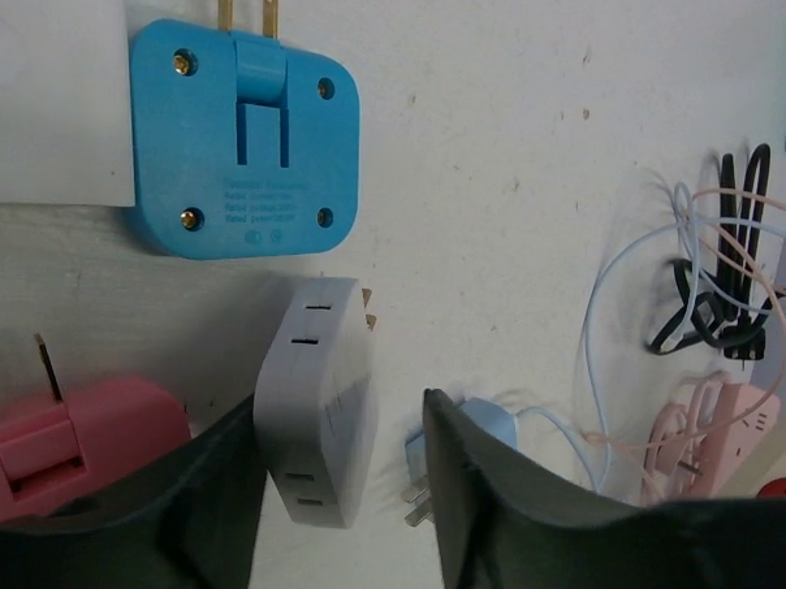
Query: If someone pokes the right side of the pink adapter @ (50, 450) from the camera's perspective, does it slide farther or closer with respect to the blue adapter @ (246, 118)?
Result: Farther.
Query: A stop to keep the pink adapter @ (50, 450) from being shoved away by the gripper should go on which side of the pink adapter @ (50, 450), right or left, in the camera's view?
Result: Left.
